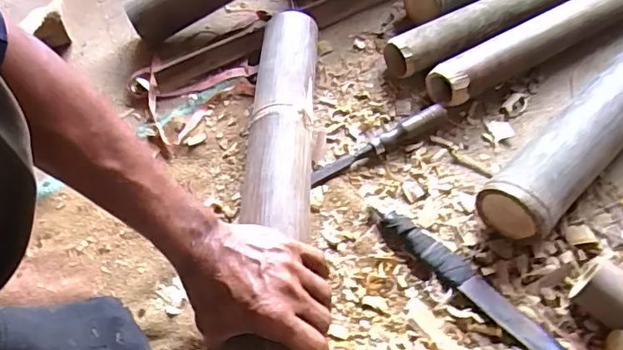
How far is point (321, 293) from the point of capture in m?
0.455

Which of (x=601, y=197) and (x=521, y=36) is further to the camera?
(x=521, y=36)

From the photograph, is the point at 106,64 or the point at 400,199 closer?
the point at 400,199

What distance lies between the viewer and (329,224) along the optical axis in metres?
0.598

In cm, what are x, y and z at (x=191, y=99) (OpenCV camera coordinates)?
(-16.5, -10.4, 66.8)

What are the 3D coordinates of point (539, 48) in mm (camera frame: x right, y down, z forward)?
(295, -168, 697)

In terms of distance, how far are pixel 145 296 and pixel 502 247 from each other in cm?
39.8

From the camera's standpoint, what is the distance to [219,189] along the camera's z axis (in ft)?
1.997

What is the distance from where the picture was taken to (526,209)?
1.811 feet

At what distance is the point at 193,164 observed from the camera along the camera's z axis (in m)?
0.622

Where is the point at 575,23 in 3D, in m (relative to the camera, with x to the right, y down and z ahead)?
(0.350, -0.206, 0.717)

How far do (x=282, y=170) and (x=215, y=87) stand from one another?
221 millimetres

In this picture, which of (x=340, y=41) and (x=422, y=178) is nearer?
(x=422, y=178)

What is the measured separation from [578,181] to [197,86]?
46.9 centimetres

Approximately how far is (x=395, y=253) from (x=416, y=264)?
2.4 centimetres

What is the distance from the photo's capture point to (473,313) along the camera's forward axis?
21.60 inches

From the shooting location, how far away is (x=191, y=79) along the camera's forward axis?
2.243 ft

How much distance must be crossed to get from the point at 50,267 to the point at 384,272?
1.222 ft

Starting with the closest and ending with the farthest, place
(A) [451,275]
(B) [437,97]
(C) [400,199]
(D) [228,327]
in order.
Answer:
(D) [228,327]
(A) [451,275]
(C) [400,199]
(B) [437,97]

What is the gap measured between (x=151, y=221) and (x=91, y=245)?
0.206m

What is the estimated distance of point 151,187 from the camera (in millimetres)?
395

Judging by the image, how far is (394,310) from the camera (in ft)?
1.808

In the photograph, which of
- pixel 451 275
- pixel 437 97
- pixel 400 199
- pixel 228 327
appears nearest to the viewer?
pixel 228 327
